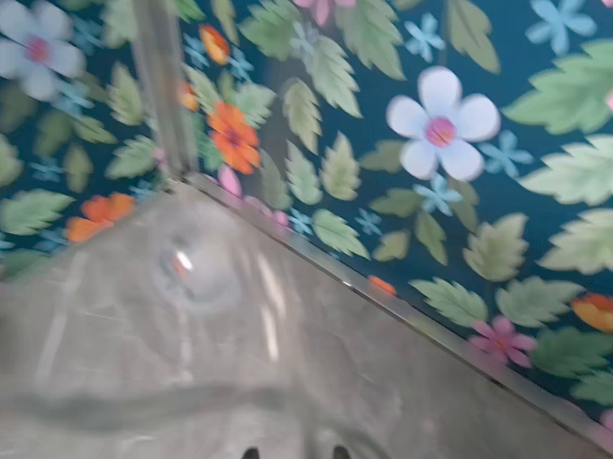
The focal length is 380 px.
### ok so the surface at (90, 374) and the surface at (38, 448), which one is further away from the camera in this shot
the surface at (90, 374)

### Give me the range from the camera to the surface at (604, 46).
24.0 cm

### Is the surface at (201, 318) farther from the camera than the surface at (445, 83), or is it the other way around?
the surface at (201, 318)

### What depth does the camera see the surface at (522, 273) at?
33.6 cm

